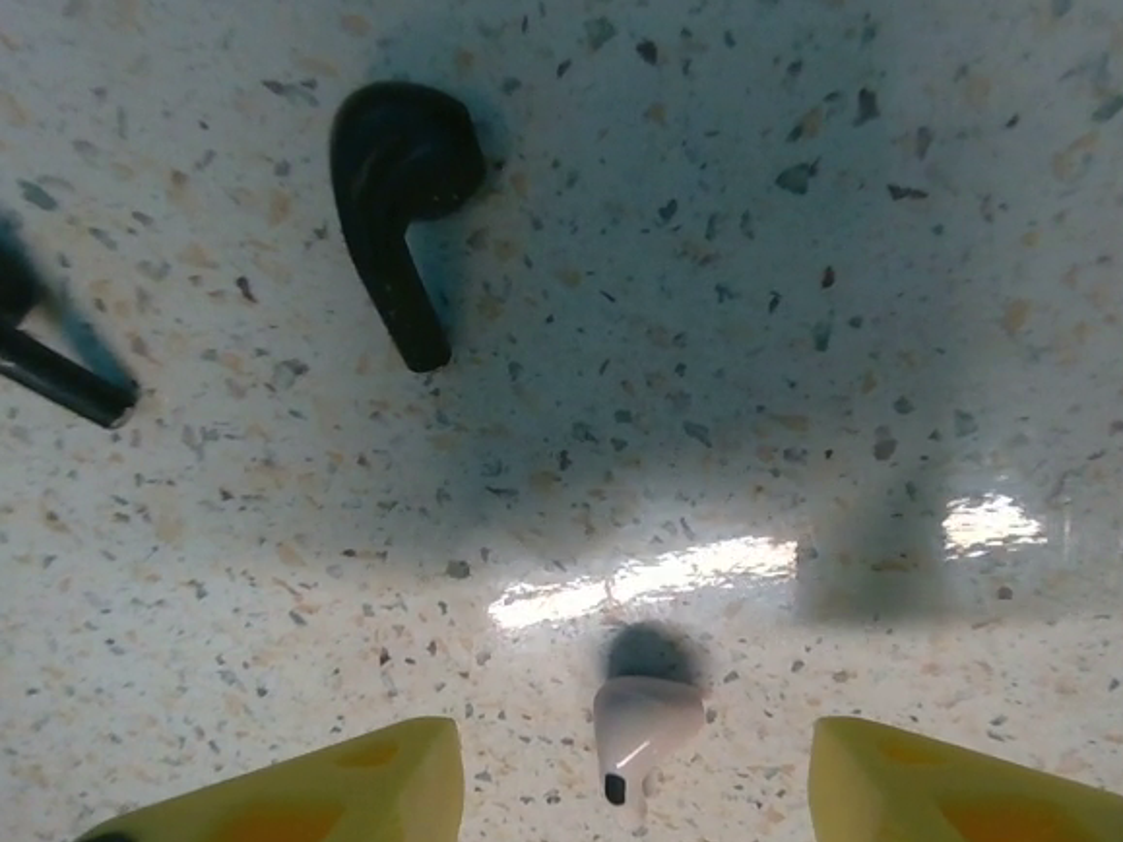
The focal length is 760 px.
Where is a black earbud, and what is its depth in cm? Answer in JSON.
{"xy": [408, 156], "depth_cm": 8.1}
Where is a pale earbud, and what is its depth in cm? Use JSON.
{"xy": [648, 716], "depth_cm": 10.6}
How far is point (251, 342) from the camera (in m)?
0.10
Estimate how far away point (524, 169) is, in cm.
8.9
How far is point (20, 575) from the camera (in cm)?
12.8
